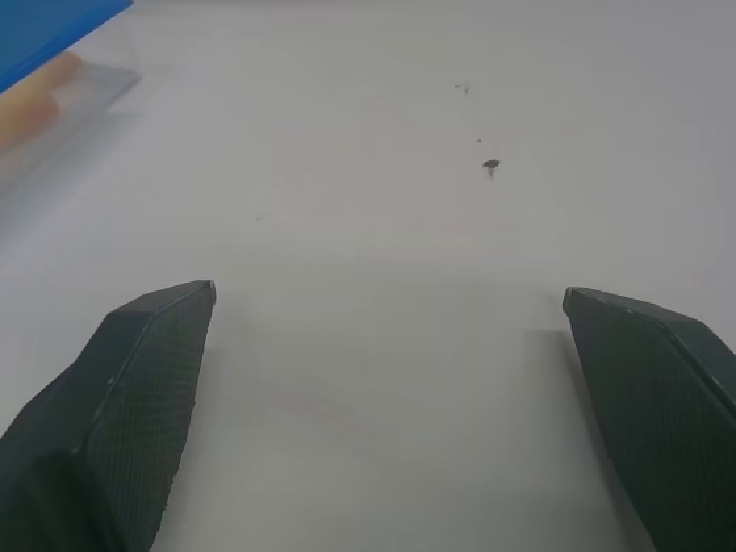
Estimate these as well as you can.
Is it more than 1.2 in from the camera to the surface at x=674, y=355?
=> Yes
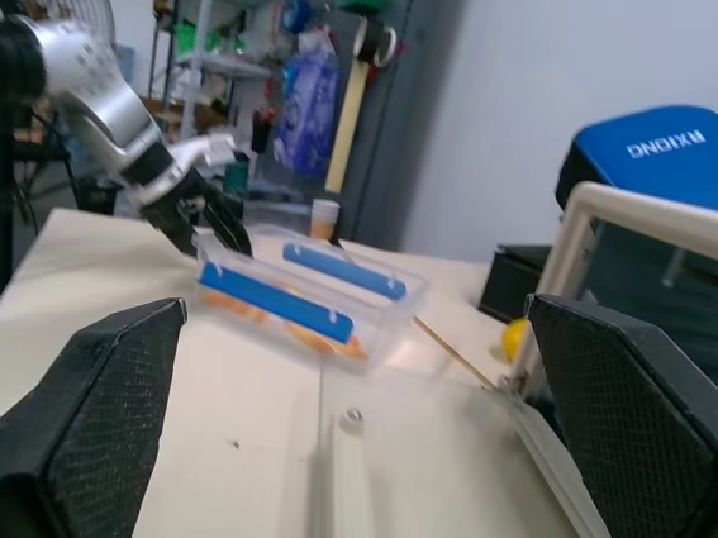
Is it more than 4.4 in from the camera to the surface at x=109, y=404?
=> No
